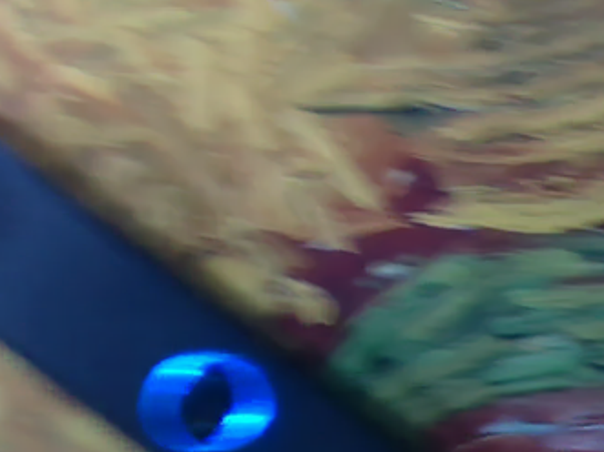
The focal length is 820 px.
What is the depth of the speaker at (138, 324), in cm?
28.9
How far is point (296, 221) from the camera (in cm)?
34.7
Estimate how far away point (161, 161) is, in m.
0.343
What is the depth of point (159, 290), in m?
0.290
